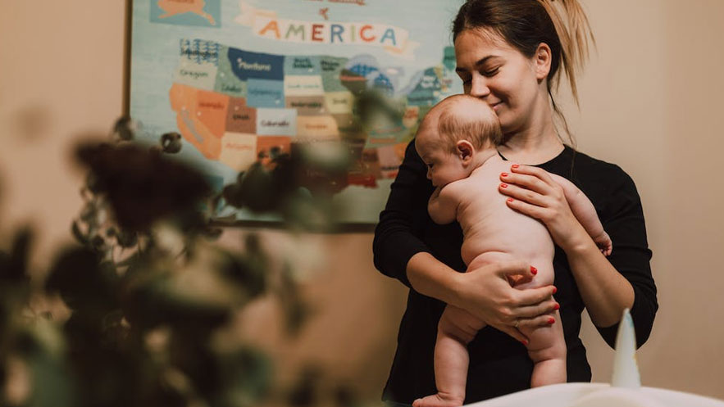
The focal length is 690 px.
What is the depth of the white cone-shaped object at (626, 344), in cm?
95.4
